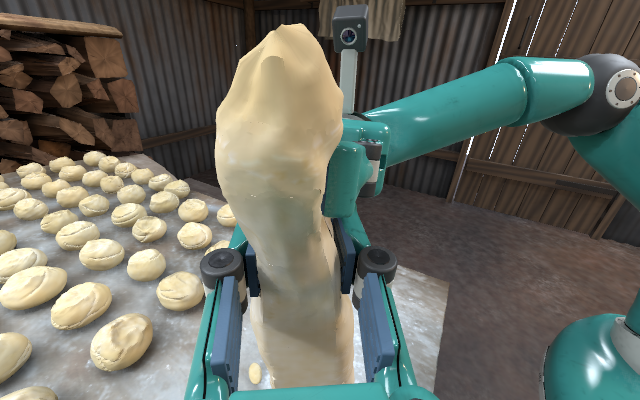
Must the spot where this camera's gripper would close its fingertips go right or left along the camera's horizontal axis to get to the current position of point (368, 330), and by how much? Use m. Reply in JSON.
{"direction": "right", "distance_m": 0.026}

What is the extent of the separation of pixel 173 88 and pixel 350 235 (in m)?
2.495

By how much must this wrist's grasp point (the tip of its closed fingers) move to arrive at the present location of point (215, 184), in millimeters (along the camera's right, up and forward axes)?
(-902, 152, 2222)

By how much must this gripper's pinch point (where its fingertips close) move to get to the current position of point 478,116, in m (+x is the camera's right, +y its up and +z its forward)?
(0.183, 0.108, 0.159)

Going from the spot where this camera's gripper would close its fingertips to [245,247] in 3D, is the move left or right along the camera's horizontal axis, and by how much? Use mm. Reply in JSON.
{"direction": "left", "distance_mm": 20}

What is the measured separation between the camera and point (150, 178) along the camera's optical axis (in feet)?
2.205

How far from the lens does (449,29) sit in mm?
1866

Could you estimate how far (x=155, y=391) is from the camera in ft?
0.876

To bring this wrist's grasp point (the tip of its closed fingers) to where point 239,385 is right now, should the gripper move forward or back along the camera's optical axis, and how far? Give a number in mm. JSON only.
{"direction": "forward", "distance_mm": 140}

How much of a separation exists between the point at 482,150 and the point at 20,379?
2.382 m

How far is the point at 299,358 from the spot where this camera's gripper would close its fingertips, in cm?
6.3

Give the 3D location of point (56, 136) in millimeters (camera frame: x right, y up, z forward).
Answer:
(-868, 209, 889)

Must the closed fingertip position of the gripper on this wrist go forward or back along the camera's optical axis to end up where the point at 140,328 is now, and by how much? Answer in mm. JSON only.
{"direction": "forward", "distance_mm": 158}

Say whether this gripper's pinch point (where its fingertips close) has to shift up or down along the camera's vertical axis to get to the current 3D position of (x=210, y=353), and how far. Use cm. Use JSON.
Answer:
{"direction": "down", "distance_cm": 2.3}

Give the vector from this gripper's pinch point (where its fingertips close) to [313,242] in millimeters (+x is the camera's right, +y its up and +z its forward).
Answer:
(8, 2, -45)

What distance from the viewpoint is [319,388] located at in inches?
2.18

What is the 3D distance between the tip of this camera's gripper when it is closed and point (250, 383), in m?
0.232

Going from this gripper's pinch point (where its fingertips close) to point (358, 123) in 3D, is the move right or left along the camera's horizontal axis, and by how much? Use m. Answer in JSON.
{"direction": "right", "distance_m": 0.036}

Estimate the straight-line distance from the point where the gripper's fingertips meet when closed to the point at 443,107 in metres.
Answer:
0.241

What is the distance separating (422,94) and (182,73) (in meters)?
2.400
